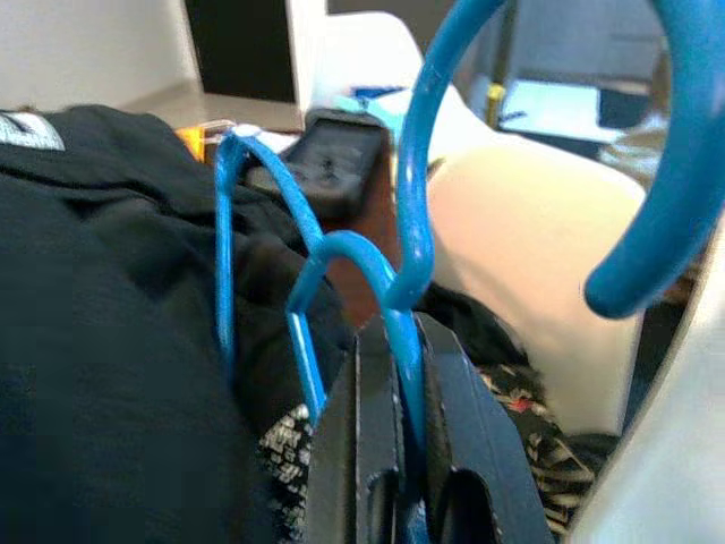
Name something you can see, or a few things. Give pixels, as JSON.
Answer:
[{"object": "blue wire", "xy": [409, 192]}]

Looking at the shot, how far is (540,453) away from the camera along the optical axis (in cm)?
47.0

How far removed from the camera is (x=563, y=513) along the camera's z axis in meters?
0.440

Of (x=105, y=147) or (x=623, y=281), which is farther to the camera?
(x=105, y=147)

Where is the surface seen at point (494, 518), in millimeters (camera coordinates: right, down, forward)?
(17, 33, 60)

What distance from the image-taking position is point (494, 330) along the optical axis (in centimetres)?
55.5

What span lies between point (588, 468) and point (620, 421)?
0.203 feet

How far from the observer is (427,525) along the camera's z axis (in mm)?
70

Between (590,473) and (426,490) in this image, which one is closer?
(426,490)

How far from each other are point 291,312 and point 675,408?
0.320 meters

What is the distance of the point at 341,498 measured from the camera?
64 millimetres

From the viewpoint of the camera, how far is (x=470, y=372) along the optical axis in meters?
0.080

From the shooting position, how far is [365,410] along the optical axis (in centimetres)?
7.3

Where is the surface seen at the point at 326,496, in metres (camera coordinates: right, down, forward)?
(-0.005, 0.033, 0.065)

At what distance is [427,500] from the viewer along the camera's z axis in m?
0.070

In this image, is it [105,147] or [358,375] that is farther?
[105,147]

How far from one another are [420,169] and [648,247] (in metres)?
0.039

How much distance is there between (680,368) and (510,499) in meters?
0.325
